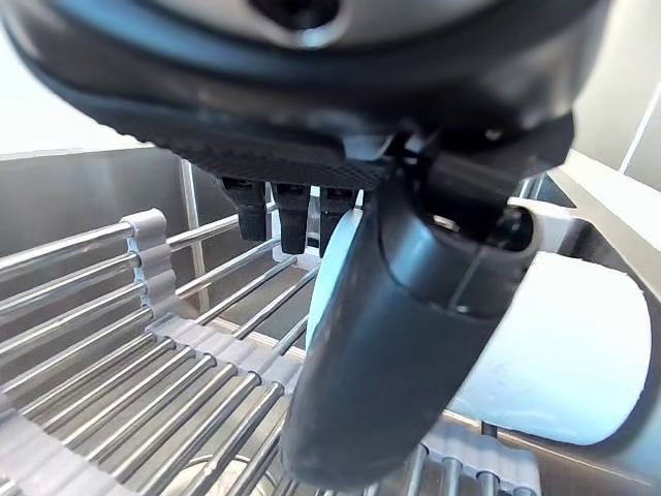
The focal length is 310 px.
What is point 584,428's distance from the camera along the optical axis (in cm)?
9.0

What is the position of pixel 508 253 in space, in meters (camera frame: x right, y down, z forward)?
(0.030, -0.001, 0.056)

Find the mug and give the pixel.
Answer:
(563, 351)

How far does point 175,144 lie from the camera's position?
65mm

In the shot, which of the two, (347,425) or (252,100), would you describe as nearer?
(252,100)

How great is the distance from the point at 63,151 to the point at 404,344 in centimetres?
34.1

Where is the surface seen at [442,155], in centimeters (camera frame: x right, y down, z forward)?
(1.8, -1.9, 5.6)

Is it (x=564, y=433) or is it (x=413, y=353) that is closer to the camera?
(x=413, y=353)

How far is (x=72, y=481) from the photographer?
9.9 centimetres

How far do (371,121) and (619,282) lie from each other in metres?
0.10

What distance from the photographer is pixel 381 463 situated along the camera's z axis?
80mm

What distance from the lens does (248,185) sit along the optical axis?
0.12m

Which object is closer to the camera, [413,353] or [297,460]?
[413,353]

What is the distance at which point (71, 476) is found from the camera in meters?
0.10

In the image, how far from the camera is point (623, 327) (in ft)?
0.29

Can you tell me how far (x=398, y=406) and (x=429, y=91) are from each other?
0.207 feet

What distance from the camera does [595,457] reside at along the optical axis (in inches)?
3.84

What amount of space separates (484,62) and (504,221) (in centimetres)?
3.0
